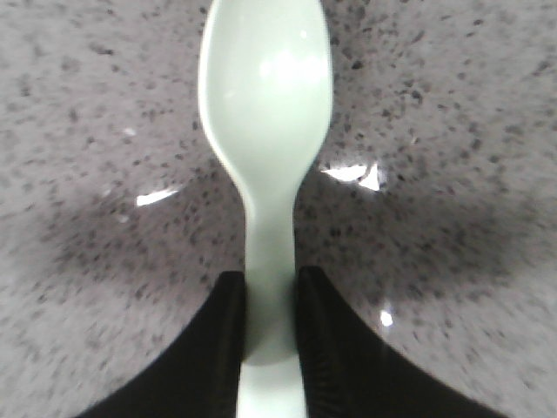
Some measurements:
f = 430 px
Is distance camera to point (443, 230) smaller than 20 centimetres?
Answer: Yes
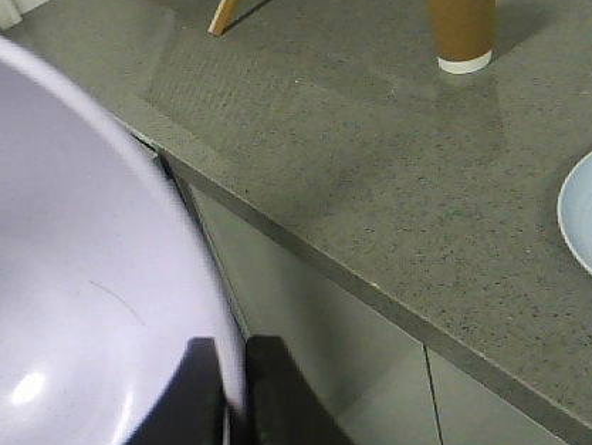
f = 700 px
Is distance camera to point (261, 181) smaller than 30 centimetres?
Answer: No
